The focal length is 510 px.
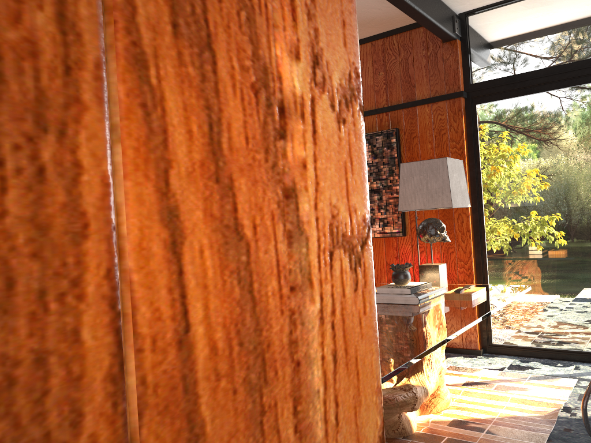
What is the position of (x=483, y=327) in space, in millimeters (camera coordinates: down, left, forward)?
(795, -1415, 3843)

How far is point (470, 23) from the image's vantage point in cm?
385

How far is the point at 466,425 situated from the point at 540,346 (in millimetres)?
1419

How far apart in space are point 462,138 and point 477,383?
1.77 m

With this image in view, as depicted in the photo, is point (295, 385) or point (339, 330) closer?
point (295, 385)

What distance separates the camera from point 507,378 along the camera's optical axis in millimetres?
3226

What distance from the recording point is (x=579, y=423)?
2.49m

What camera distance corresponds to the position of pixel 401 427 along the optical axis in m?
2.41

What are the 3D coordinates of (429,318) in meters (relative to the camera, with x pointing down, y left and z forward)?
(0.40, -0.55, 2.08)

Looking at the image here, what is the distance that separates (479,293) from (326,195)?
251 centimetres

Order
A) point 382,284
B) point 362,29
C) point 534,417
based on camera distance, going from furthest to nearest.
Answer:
point 362,29 > point 382,284 > point 534,417

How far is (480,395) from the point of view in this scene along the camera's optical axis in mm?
2932

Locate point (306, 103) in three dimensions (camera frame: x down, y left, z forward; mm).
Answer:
(-51, -5, 223)

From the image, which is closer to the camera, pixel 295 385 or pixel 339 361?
pixel 295 385

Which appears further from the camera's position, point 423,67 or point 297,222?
point 423,67

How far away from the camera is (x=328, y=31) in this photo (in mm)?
241

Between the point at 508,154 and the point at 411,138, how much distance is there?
0.74 metres

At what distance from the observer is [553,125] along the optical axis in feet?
11.6

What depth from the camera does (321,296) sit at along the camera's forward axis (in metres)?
0.22

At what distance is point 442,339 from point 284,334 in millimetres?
1632

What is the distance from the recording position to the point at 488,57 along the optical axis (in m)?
3.78

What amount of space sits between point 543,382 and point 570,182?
1.35 meters

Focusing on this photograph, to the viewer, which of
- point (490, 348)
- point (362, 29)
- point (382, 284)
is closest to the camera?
point (382, 284)
